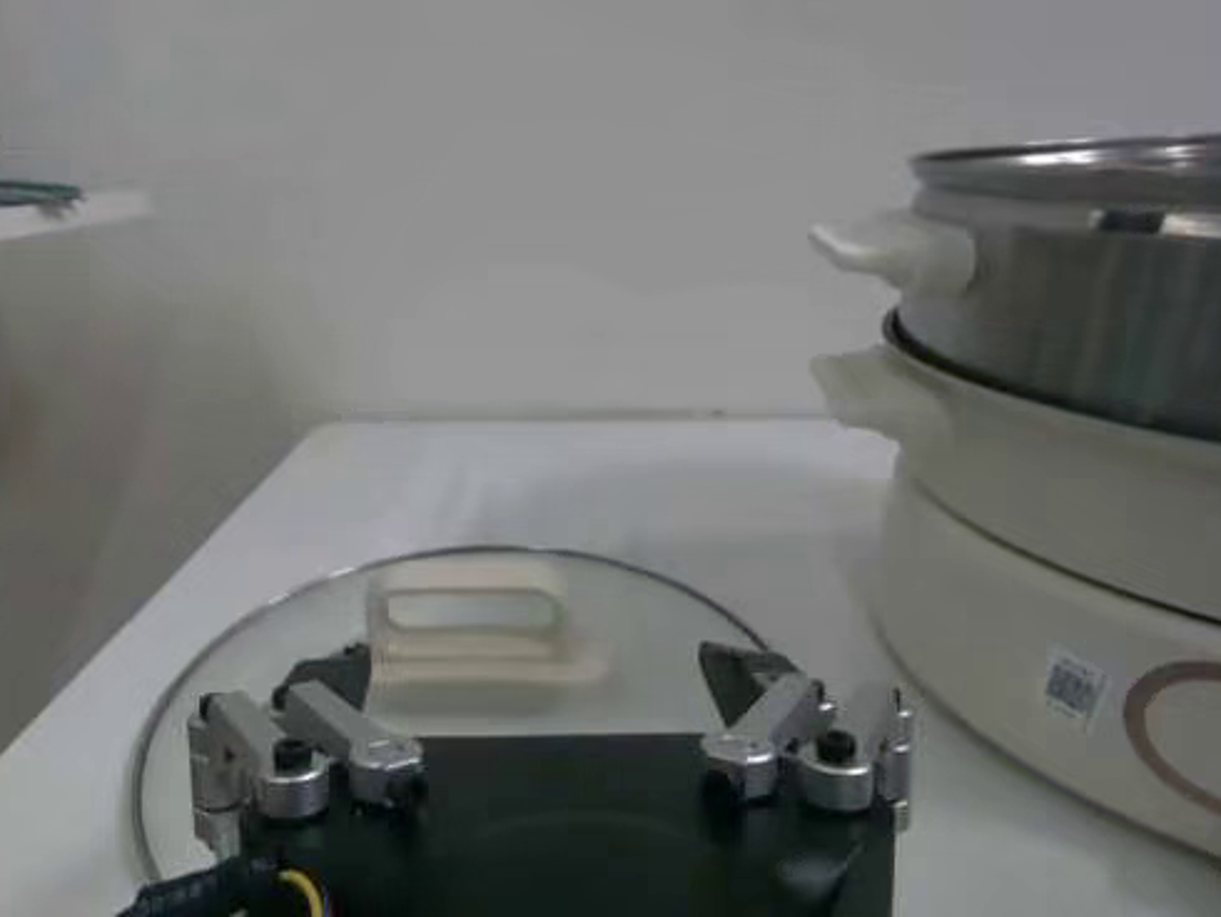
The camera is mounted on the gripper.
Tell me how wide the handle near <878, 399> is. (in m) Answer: 0.030 m
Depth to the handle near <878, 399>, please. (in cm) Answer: 31.8 cm
